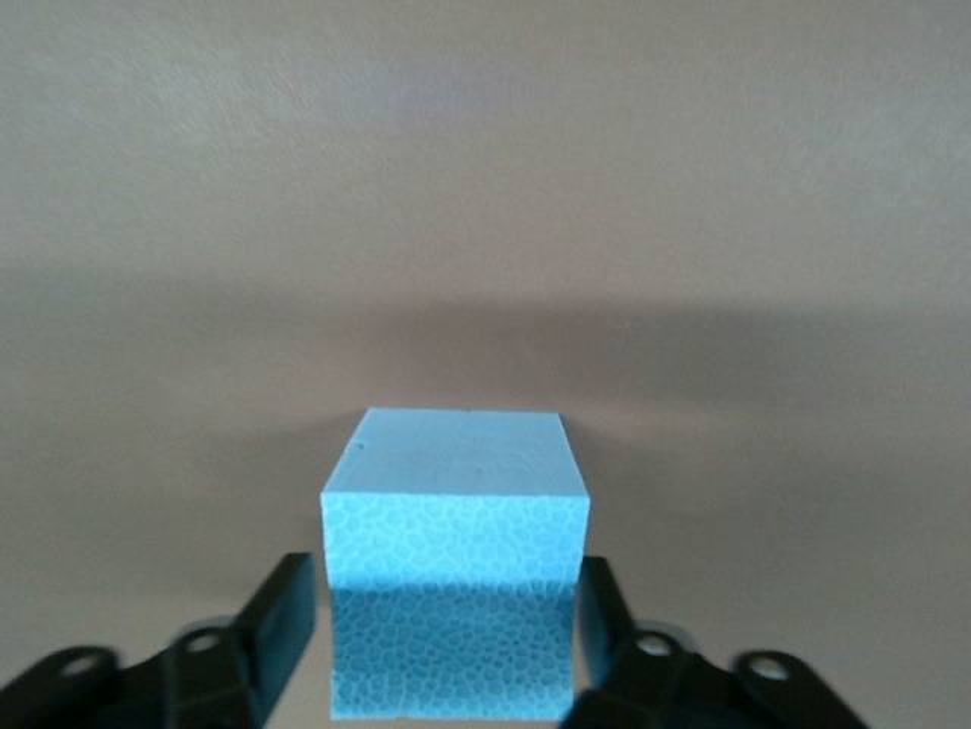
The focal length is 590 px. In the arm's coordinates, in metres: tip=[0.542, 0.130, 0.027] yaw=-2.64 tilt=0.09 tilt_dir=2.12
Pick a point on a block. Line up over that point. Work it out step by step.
Block: at (454, 585)
Where the gripper would land: (450, 580)
Gap right in the picture ≈ 0.002 m
Gap up in the picture ≈ 0.015 m
Picture right, in the arm's axes = (cos(yaw), sin(yaw)) = (cos(-2.64), sin(-2.64)) = (-0.877, -0.481)
Picture up, in the arm's axes = (-sin(yaw), cos(yaw)) = (0.481, -0.877)
Move = gap right · picture right + gap up · picture up = 0.002 · (-0.877, -0.481) + 0.015 · (0.481, -0.877) = (0.005, -0.014) m
Target = tip + move = (0.542, 0.130) + (0.005, -0.014) = (0.547, 0.116) m
Length of the move = √(0.005² + (-0.014)²) = 0.015 m
Lined up to begin with (within 0.02 m)? 0.015 < 0.02, so yes
